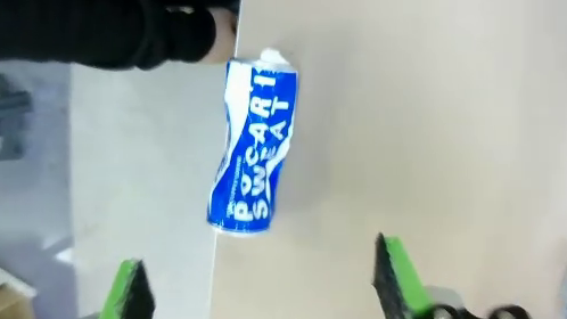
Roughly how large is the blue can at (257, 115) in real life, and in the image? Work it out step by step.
Real size ≈ 13.3 cm
Opposite edges: (241, 235), (266, 50)
Apparent size = √((266 − 241)² + (235 − 50)²) = 187 px
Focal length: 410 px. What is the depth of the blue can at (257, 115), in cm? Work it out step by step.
Distance = focal length × real size / apparent size = 410 × 13.3 / 187 = 29.2 cm
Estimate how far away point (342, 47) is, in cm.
29.4
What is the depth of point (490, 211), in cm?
26.8
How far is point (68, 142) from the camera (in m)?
1.604
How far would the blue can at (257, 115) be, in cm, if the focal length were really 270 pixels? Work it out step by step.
Distance = focal length × real size / apparent size = 270 × 13.3 / 187 = 19.2 cm
